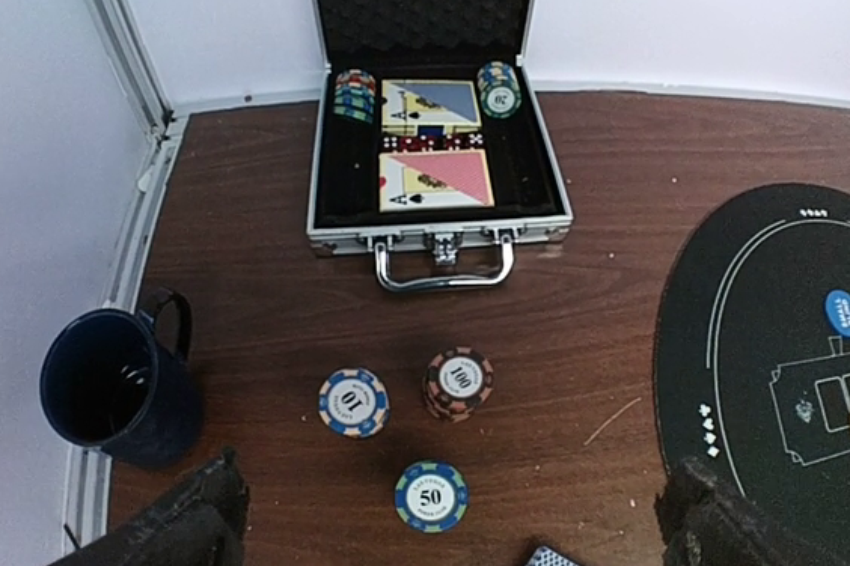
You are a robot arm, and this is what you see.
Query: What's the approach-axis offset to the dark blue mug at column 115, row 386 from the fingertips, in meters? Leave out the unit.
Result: 0.16
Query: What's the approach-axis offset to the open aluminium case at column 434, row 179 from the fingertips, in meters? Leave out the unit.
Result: 0.33
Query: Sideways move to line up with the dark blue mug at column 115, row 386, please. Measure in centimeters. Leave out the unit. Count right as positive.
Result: -24
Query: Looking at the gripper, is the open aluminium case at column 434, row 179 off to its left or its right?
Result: left
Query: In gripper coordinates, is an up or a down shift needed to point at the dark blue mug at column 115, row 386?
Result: down
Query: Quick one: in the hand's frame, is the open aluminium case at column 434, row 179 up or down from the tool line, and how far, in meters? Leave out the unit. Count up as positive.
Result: -0.05
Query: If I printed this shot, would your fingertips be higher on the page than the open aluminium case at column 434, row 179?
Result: no
